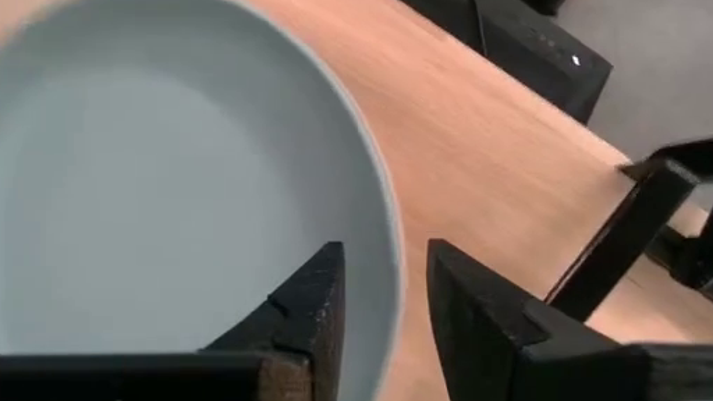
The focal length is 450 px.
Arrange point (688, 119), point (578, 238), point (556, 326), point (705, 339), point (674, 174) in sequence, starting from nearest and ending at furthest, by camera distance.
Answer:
point (556, 326) → point (674, 174) → point (578, 238) → point (705, 339) → point (688, 119)

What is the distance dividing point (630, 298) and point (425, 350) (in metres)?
0.197

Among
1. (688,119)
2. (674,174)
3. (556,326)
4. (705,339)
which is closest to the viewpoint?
(556,326)

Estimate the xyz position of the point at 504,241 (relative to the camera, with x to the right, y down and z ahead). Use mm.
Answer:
(54, 15, 167)

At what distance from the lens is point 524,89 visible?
168 mm

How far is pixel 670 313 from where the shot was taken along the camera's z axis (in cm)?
29.4

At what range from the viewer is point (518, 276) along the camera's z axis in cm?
16.6

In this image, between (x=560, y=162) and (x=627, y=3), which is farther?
(x=627, y=3)

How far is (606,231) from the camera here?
137 millimetres

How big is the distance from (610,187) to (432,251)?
97 millimetres

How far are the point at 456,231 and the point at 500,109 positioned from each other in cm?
4.8

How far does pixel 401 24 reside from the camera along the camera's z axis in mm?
172

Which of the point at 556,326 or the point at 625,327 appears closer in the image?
the point at 556,326

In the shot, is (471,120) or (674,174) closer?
(674,174)

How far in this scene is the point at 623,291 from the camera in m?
0.298

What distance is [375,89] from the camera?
17.4 cm

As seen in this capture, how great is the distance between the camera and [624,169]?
0.524ft

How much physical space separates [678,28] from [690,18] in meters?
0.032

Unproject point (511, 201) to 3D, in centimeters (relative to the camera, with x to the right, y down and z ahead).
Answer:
(5.7, 0.0, 16.7)

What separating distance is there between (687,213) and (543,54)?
428 mm

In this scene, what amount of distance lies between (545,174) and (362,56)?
0.268 feet

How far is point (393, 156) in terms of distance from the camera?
174 millimetres

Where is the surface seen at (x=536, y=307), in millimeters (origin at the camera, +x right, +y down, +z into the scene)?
(29, 17, 73)
